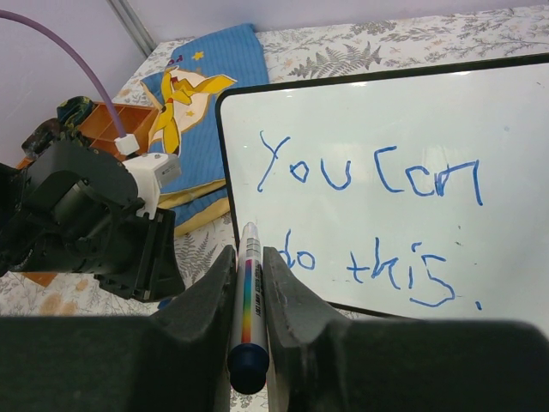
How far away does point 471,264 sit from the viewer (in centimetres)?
29.0

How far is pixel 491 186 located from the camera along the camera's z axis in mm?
264

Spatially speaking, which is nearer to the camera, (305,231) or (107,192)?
(107,192)

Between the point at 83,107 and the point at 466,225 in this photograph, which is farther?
the point at 83,107

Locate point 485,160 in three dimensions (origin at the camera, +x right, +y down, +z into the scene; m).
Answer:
(0.143, -0.031, 0.261)

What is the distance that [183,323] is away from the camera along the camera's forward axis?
0.073 meters

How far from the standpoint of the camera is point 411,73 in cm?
26.4

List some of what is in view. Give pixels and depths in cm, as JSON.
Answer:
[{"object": "marker", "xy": [247, 300], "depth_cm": 10.7}]

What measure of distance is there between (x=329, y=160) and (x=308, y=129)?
0.031 m

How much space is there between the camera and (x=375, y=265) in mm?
327

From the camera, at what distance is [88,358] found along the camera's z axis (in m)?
0.030

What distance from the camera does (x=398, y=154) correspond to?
285mm

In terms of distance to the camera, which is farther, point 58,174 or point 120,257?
point 120,257

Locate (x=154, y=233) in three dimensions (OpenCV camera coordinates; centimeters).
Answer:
(-12.2, 2.8, 37.1)

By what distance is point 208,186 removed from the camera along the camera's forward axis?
0.508 meters

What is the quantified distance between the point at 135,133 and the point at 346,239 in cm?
44.3

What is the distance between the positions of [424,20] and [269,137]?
0.452 meters

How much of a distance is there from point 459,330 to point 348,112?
0.272 m
